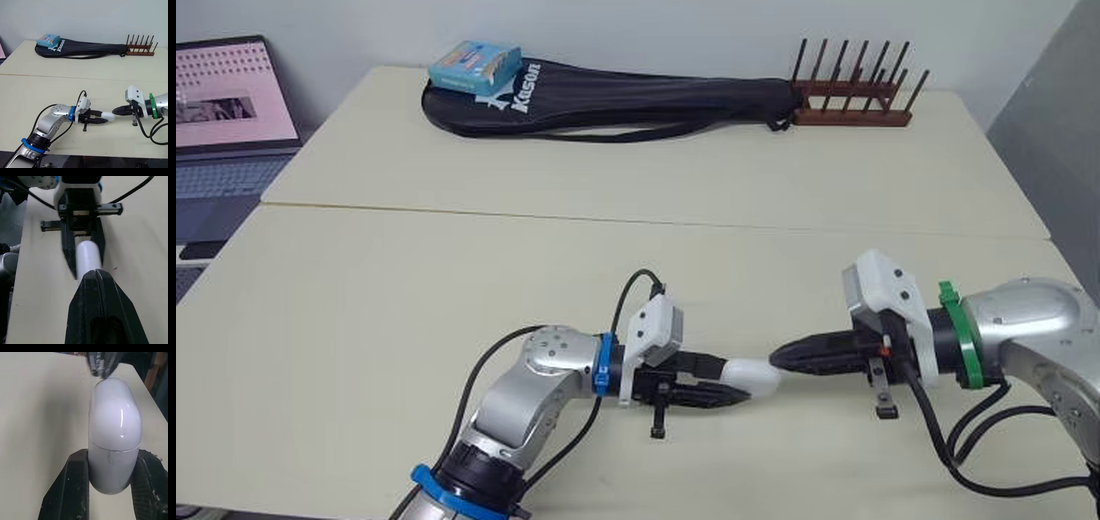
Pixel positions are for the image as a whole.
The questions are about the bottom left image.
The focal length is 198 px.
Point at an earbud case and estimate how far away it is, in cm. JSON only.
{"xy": [114, 434], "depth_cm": 6.7}
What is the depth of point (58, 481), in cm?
6.8
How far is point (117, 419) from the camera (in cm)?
6.8
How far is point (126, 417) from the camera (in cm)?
6.9
